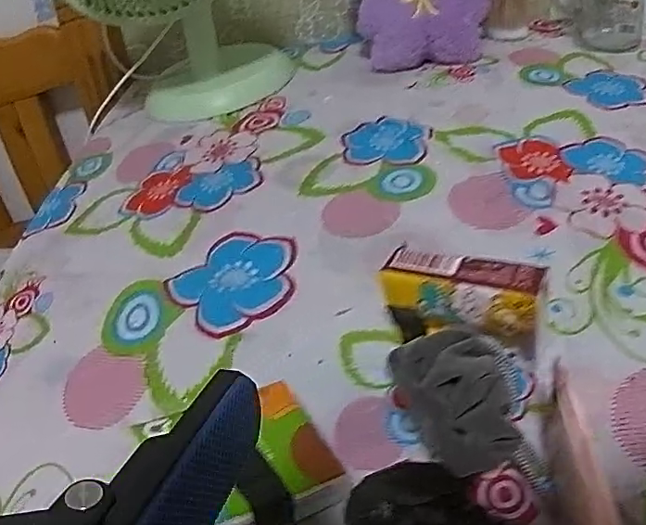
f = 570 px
The camera is separated from the yellow carton located at (468, 292) by 23.6 centimetres.
From where the picture was taken, the floral tablecloth located at (292, 218) is about 38.9 centimetres away.
The distance from the green packet located at (283, 450) to the yellow carton located at (468, 292) is 10.1 centimetres.
Depth-wise, of the green packet located at (283, 450) and point (43, 107), the nearer is the green packet located at (283, 450).
Point (562, 93) lies at roughly 46.6 centimetres from the camera.
